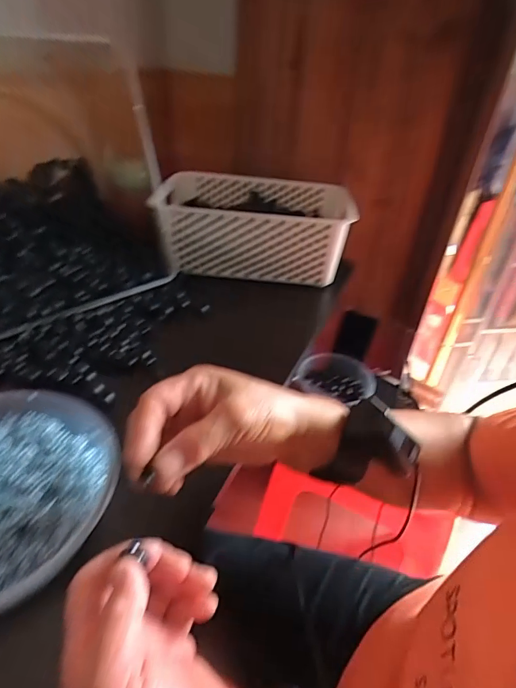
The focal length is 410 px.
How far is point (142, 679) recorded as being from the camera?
0.174 meters

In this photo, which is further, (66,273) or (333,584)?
(66,273)

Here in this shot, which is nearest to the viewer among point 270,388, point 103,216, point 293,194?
point 270,388

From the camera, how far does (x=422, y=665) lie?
22.8 cm

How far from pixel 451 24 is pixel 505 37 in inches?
4.08

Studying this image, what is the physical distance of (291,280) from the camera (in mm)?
651

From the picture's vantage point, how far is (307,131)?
1073 millimetres

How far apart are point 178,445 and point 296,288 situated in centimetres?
44.8

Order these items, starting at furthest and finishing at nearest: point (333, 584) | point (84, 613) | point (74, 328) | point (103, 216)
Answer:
point (103, 216)
point (74, 328)
point (333, 584)
point (84, 613)

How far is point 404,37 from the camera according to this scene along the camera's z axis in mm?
657

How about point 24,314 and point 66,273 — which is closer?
point 24,314

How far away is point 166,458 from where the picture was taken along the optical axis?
0.809ft

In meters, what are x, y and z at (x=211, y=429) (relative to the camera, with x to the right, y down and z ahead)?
(-0.029, 0.053, 0.256)

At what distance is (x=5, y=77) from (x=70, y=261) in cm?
22.7

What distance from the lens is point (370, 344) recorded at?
93.5cm

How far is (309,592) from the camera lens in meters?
0.441

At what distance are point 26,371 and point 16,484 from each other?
0.160 meters

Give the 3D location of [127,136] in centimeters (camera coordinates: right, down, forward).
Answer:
(-19.9, -31.8, 62.6)

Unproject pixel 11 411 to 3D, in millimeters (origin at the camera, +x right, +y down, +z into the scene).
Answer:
(-218, 60, 362)

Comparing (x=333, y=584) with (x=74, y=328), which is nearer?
(x=333, y=584)

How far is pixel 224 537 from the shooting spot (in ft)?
1.736

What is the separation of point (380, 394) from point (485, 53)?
0.633 m

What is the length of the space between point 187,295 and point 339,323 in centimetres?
43.4
